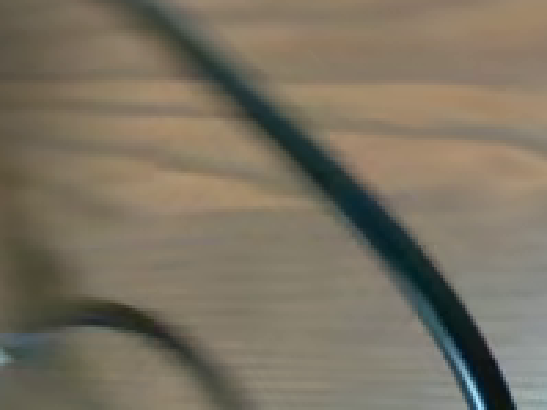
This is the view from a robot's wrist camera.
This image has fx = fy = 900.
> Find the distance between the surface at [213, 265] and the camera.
Along the camera's viewing axis, the surface at [213, 265] is 28.6 centimeters out.
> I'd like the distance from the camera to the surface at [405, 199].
From where the picture was taken, the surface at [405, 199] is about 24.2 centimeters away.
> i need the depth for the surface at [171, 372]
The image puts the surface at [171, 372] at a depth of 29.7 centimeters.
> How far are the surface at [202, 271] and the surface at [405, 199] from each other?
The actual distance between the surface at [202, 271] and the surface at [405, 199] is close to 7.6 centimeters.
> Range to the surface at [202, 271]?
The distance between the lens and the surface at [202, 271] is 28.9 centimeters.
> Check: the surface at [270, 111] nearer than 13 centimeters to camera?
No
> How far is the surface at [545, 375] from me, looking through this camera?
Along the camera's viewing axis, the surface at [545, 375] is 21.5 centimeters out.
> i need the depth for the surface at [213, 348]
Judging by eye, the surface at [213, 348] is 28.6 centimeters from the camera.
